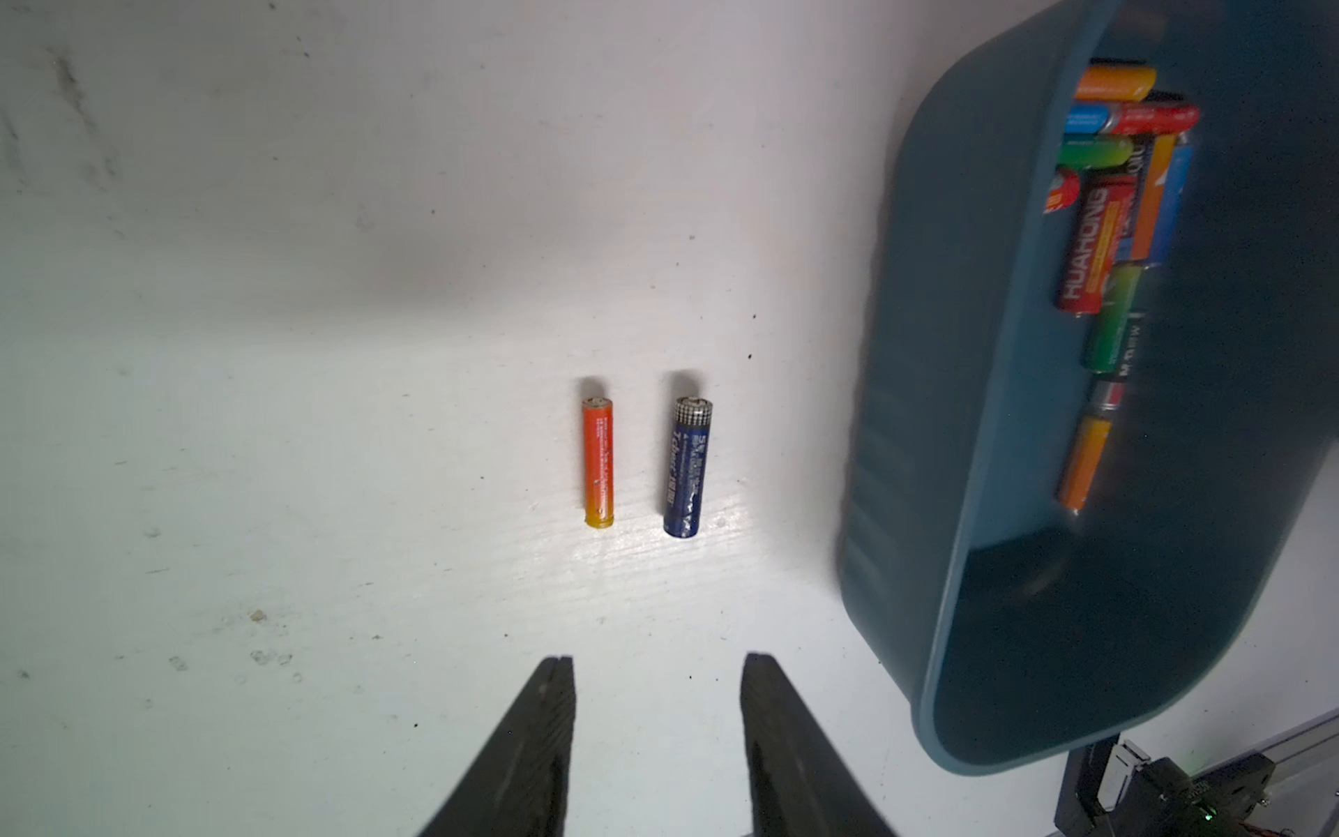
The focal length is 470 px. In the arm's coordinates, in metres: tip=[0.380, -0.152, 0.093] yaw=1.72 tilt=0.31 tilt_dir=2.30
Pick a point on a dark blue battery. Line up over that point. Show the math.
Dark blue battery: pixel (687, 469)
Spot straight below the gripper: (609, 504)
Error right in the image ~ 0.027 m
Error up in the image ~ 0.011 m
Image right, in the arm's axes = (cos(yaw), sin(yaw)) = (cos(1.72), sin(1.72)) = (-0.149, 0.989)
Image up, in the arm's axes = (-sin(yaw), cos(yaw)) = (-0.989, -0.149)
Move = error right * image right + error up * image up = 0.027 * (-0.149, 0.989) + 0.011 * (-0.989, -0.149) = (-0.015, 0.025) m
Goal = tip + move = (0.380, -0.152) + (-0.015, 0.025) = (0.365, -0.127) m
Length of the move = sqrt((-0.015)**2 + 0.025**2) = 0.029 m
Lined up before moving (within 0.02 m)? 0.029 >= 0.02, so no
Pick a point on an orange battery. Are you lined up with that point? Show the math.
Orange battery: pixel (599, 462)
Spot straight below the gripper: (609, 504)
Error right in the image ~ -0.003 m
Error up in the image ~ 0.015 m
Image right, in the arm's axes = (cos(yaw), sin(yaw)) = (cos(1.72), sin(1.72)) = (-0.149, 0.989)
Image up, in the arm's axes = (-sin(yaw), cos(yaw)) = (-0.989, -0.149)
Move = error right * image right + error up * image up = -0.003 * (-0.149, 0.989) + 0.015 * (-0.989, -0.149) = (-0.014, -0.005) m
Goal = tip + move = (0.380, -0.152) + (-0.014, -0.005) = (0.366, -0.157) m
Length of the move = sqrt((-0.014)**2 + (-0.005)**2) = 0.015 m
Lined up (within 0.02 m)? 0.015 < 0.02, so yes
